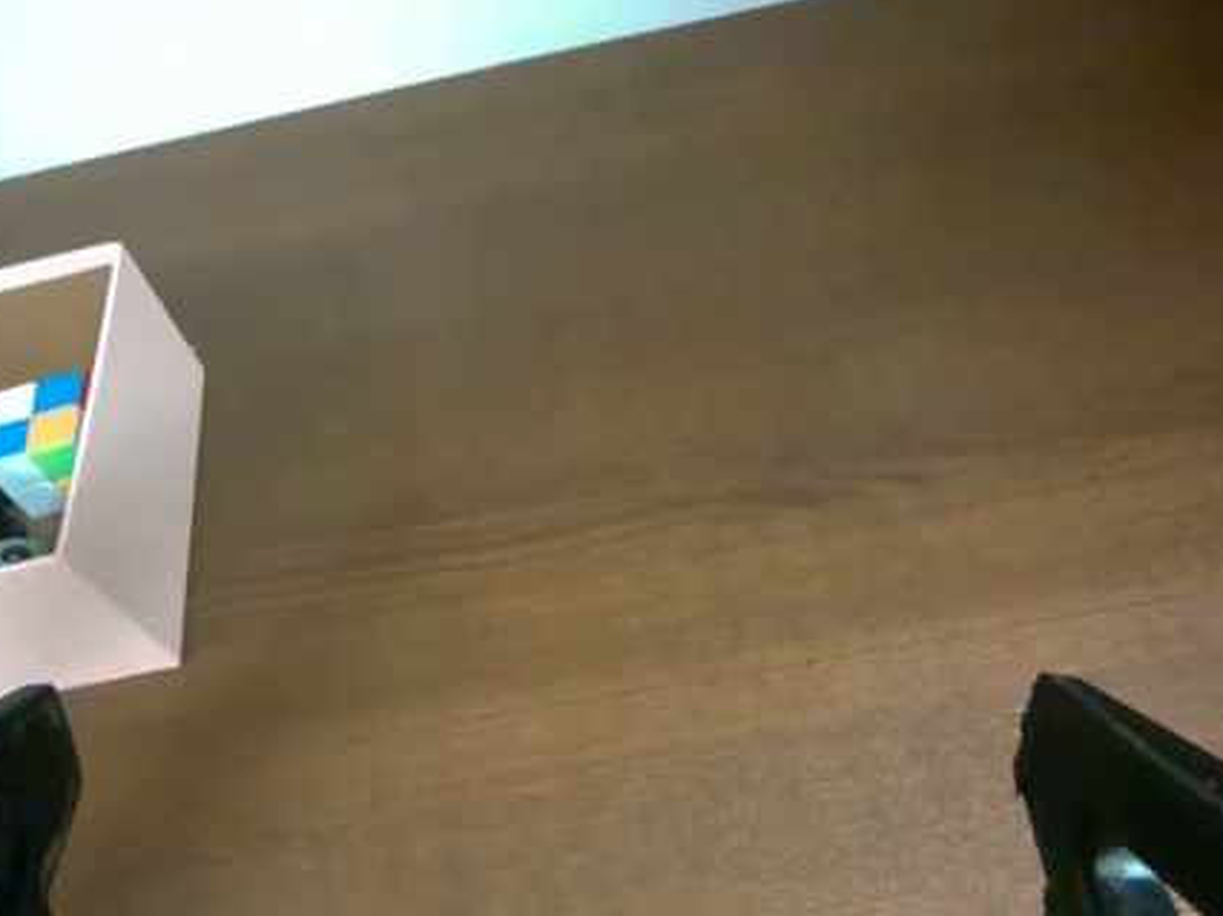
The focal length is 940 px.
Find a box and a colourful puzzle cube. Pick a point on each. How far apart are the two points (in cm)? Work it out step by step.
Box: at (61, 618), depth ≈ 38.2 cm
Colourful puzzle cube: at (35, 412), depth ≈ 47.6 cm
Difference in the image plane ≈ 10.3 cm
Depth difference = 47.6 − 38.2 = 9.4 cm
Distance = √(difference in the image plane² + depth difference²) = √(10.3² + 9.4²) = 13.9 cm
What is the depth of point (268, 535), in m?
0.469
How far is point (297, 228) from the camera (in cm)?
62.1
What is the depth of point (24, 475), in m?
0.470
